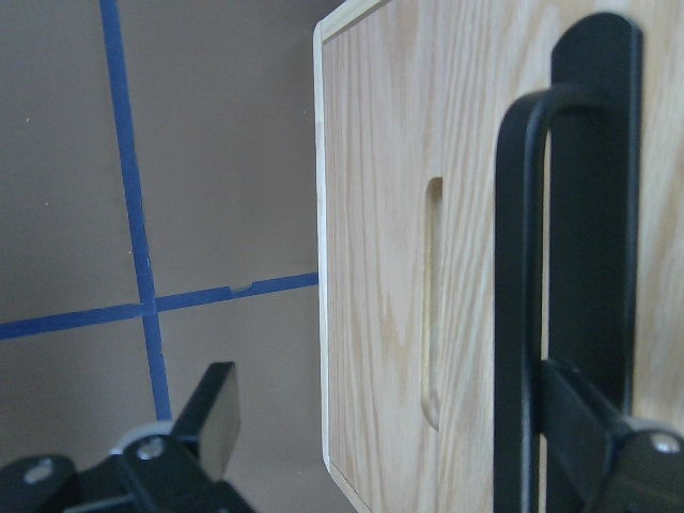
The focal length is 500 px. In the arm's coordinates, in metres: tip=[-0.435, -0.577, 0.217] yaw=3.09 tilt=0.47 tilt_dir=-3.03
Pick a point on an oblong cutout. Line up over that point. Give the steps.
Oblong cutout: at (433, 298)
Spot straight below the gripper: (236, 275)
Gap right in the image ~ 0.064 m
Gap up in the image ~ 0.005 m (measured parallel to the ground, though from here the point appears below the landing spot)
Image right, in the arm's axes = (cos(yaw), sin(yaw)) = (cos(3.09), sin(3.09)) = (-0.999, 0.052)
Image up, in the arm's axes = (-sin(yaw), cos(yaw)) = (-0.052, -0.999)
Move = gap right * image right + gap up * image up = 0.064 * (-0.999, 0.052) + 0.005 * (-0.052, -0.999) = (-0.064, -0.002) m
New position = tip + move = (-0.435, -0.577) + (-0.064, -0.002) = (-0.499, -0.579) m
Length of the move = sqrt((-0.064)**2 + (-0.002)**2) = 0.064 m
Lined up to begin with (within 0.02 m)? 0.064 >= 0.02, so no
